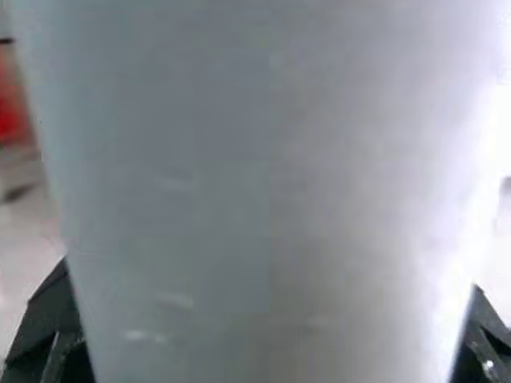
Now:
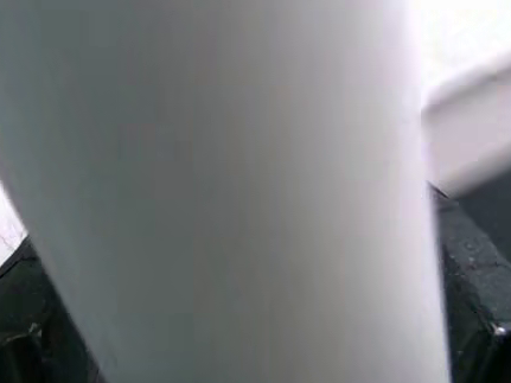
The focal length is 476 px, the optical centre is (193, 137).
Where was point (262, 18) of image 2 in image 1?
out of view
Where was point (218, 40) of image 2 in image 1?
out of view
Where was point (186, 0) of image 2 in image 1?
out of view
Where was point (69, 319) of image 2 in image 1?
on the gripper
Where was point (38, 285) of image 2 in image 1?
on the gripper
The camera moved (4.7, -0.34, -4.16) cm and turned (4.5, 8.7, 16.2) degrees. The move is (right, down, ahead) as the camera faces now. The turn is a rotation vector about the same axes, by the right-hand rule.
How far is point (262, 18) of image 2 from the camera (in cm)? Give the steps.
Same point in image 1: out of view, so can't triangulate
Depth by eye ≈ 4.3 cm
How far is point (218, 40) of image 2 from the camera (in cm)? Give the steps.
Same point in image 1: out of view, so can't triangulate
Depth by eye ≈ 4.3 cm
